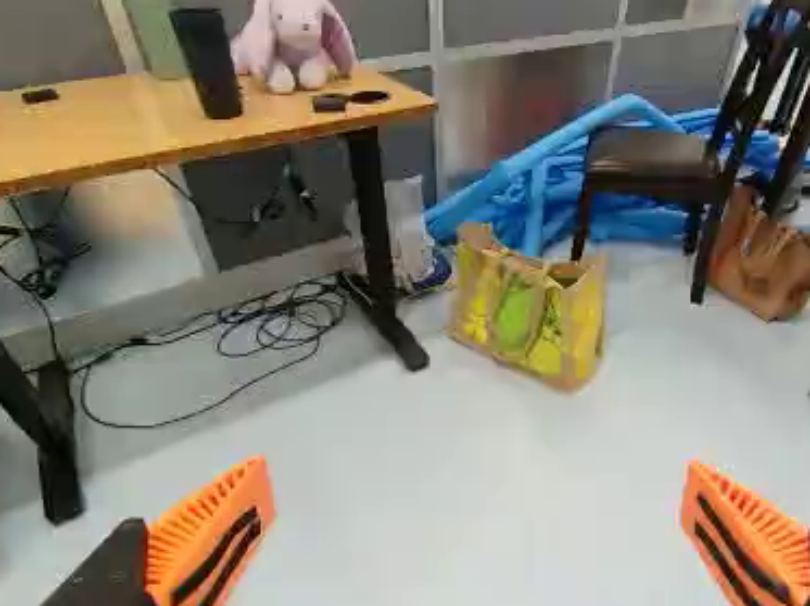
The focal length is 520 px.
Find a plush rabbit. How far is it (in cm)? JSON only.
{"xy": [292, 35], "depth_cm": 104.8}
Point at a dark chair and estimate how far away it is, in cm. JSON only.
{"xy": [702, 148], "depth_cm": 167.2}
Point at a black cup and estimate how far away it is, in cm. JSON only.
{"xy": [207, 61], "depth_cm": 91.7}
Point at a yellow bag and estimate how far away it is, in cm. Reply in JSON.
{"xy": [526, 313], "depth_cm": 146.1}
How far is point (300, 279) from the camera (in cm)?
182.7
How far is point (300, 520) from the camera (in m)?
1.135
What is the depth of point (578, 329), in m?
1.349
